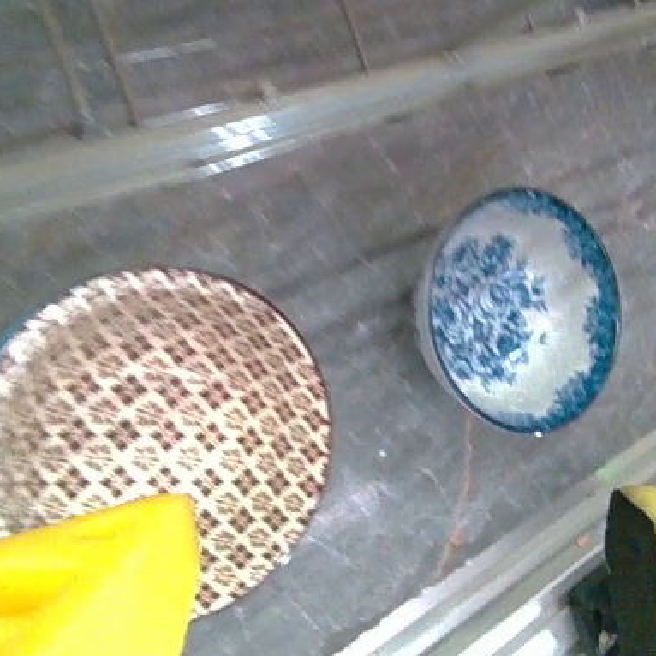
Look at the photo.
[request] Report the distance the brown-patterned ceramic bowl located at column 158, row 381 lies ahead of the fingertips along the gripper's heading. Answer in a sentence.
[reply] In the gripper's forward direction, the gap from the tips to the brown-patterned ceramic bowl located at column 158, row 381 measures 152 mm.
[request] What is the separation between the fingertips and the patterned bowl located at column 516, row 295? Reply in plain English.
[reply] Distance from the fingertips to the patterned bowl located at column 516, row 295: 284 mm.
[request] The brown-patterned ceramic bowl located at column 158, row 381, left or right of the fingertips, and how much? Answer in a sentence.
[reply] Compared with the fingertips, the brown-patterned ceramic bowl located at column 158, row 381 sits off to the side by 97 mm to the left.
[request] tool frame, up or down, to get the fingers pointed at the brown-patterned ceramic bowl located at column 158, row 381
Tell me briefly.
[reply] Move the gripper down.
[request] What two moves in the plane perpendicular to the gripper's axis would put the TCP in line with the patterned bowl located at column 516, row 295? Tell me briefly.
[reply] You'd move 62 mm to the right and 98 mm down.
